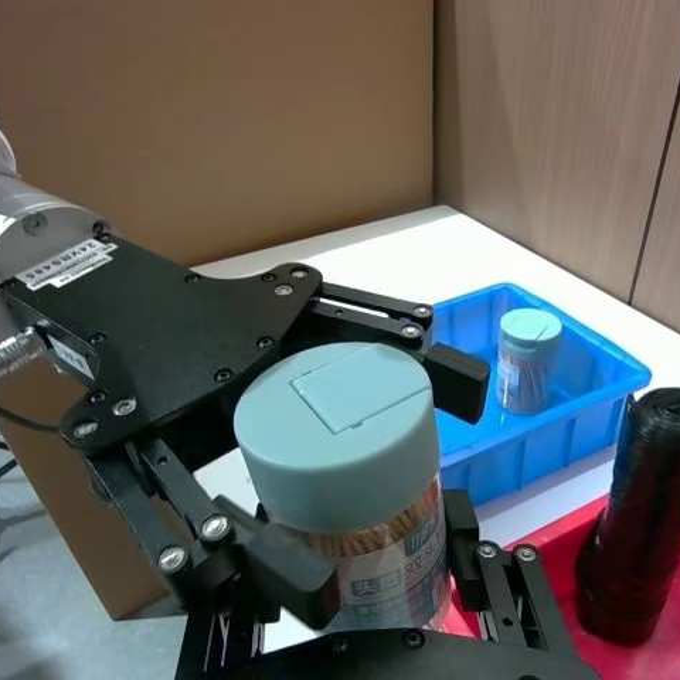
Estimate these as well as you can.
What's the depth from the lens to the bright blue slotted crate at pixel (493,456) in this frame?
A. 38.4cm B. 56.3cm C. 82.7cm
A
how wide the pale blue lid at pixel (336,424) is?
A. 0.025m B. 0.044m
B
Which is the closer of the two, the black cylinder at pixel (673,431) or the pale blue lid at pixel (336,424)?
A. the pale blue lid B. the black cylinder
A
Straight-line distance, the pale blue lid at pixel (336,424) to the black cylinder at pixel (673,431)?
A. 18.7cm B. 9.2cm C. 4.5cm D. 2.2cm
A
